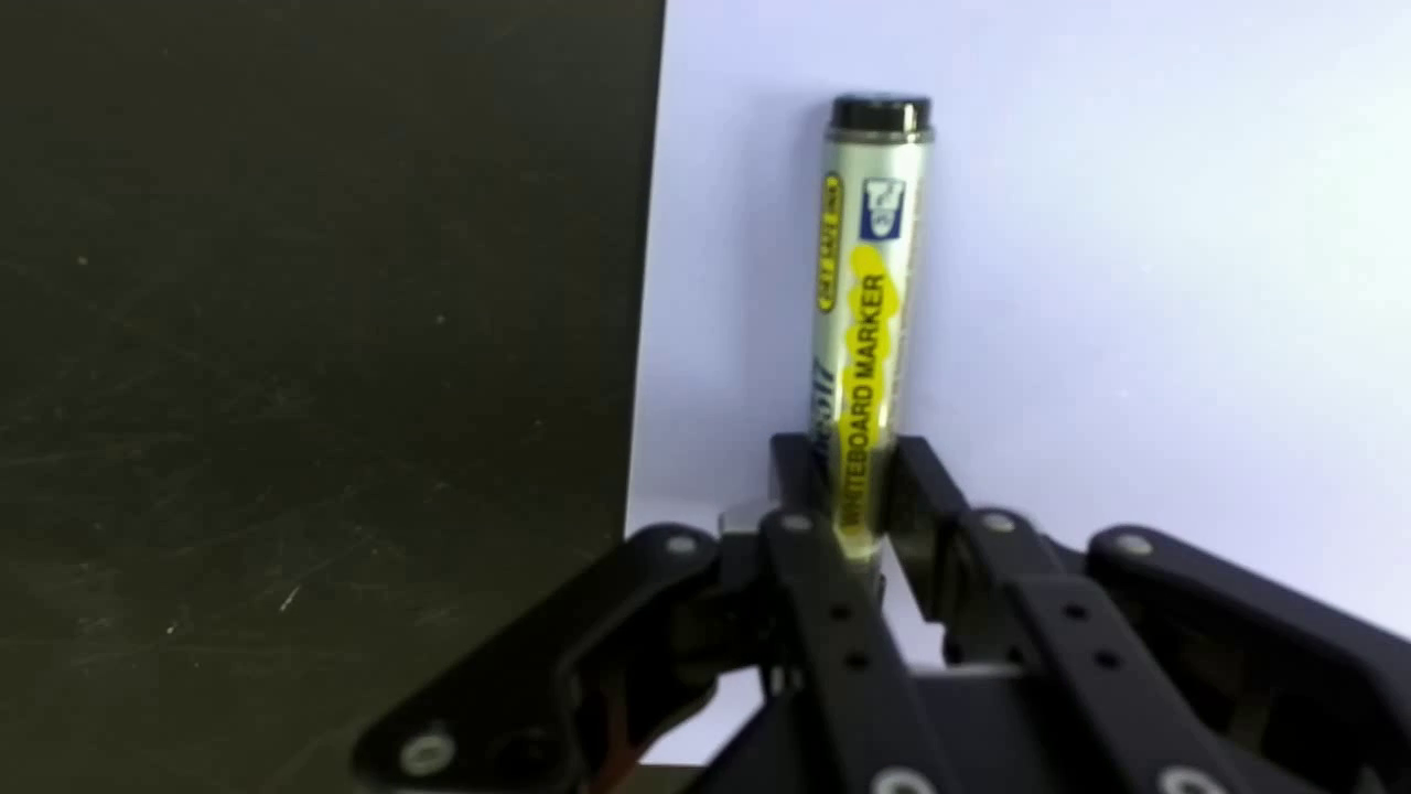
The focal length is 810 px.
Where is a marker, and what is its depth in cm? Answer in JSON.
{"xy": [879, 128], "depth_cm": 13.8}
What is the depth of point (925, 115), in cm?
14.2
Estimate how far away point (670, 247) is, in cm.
15.9
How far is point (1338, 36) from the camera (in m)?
0.15
